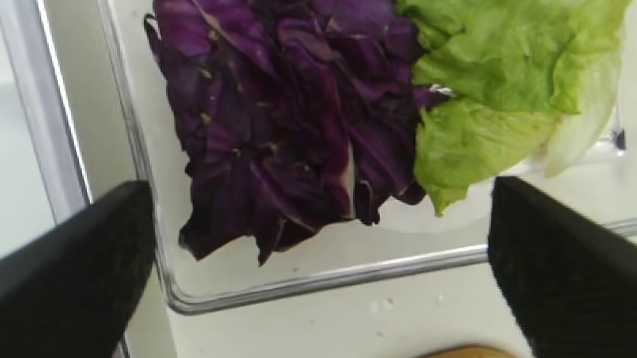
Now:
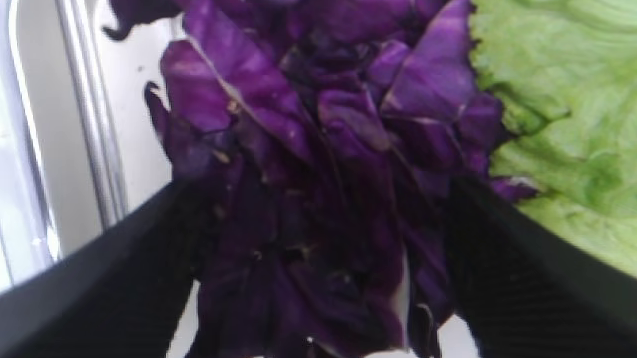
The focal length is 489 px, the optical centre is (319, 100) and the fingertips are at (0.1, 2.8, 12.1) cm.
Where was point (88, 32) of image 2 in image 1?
out of view
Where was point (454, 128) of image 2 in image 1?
[381, 45]
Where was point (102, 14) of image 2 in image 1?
out of view
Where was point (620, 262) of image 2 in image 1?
[511, 144]
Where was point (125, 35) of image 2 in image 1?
out of view
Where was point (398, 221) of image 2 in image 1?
[343, 118]
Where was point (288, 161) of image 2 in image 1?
[257, 75]
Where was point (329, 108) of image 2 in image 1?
[286, 32]
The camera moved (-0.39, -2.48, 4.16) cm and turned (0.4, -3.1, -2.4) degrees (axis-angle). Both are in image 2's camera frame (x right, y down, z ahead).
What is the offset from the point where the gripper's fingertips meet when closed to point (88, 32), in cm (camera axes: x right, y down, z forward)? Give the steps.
In image 1: out of view, so can't triangulate
Depth ≈ 10.7 cm
Right of the camera = (x - centre x) * depth / focal length = (88 - 319) * 10.7 / 489 = -5.1 cm
Down from the camera = (y - centre y) * depth / focal length = (32 - 100) * 10.7 / 489 = -1.5 cm
From the fingertips = (right, down, depth) - fingertips = (-5.1, -1.5, 10.7) - (0.1, 2.8, 12.1) = (-5.2, -4.3, -1.4) cm
If I closed now, would that point be between the fingertips? no
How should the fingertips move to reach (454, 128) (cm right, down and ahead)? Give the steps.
In image 1: (381, 45)
Lens distortion: small
Without the rotation = (381, 45) rotated by (-0.4, 3.1, 2.4) degrees = (410, 51)
Shift in y = 51 - 128 = -77 px
Pixels from centre = 51 - 100 = -49 px
Depth = (focal length * move down - pixels from centre * move ahead) / shift = (489 * (-2.48) - (-49) * 4.16) / (-77) = (-1212.72 - (-203.84)) / (-77) = -1008.88 / (-77) = 13.1 cm
Right of the camera = (x - centre x) * depth / focal length = (454 - 319) * 13.1 / 489 = 3.6 cm
Down from the camera = (y - centre y) * depth / focal length = (128 - 100) * 13.1 / 489 = 0.8 cm
From the fingertips = (right, down, depth) - fingertips = (3.6, 0.8, 13.1) - (0.1, 2.8, 12.1) = (3.5, -2.0, 1.0) cm
If I closed now, would that point be between the fingertips? no
